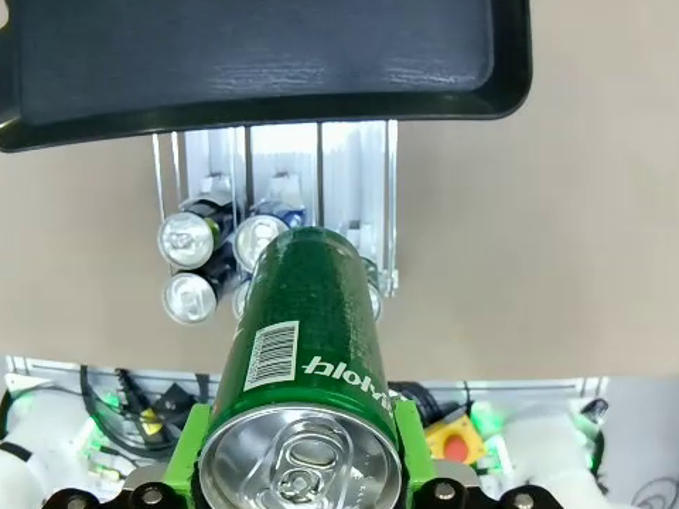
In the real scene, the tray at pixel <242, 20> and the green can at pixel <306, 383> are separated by 28 cm, point to point.
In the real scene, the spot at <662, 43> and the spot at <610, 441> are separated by 163 cm, point to point.
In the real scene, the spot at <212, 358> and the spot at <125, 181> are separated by 24 cm, point to point.
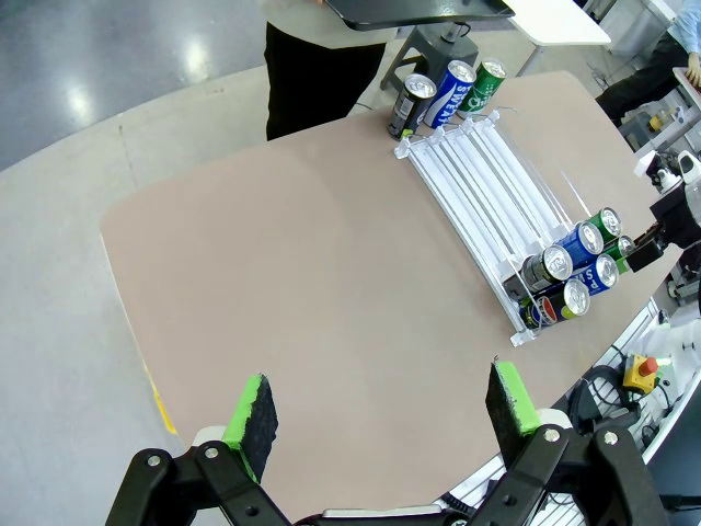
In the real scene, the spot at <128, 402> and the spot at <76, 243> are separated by 65 cm, point to point.
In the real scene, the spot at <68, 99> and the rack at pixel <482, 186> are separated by 195 cm, point to point.
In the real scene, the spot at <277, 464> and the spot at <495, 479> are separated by 44 cm, point to point.
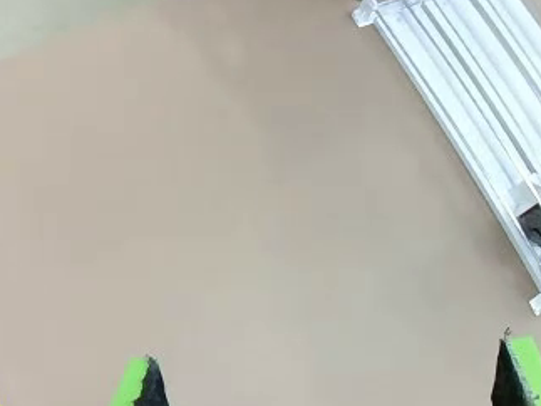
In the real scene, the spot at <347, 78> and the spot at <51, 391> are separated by 42 cm, point to point.
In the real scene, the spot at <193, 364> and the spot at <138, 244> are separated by 12 cm, point to point.
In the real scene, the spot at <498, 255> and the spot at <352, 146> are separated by 19 cm, point to point.
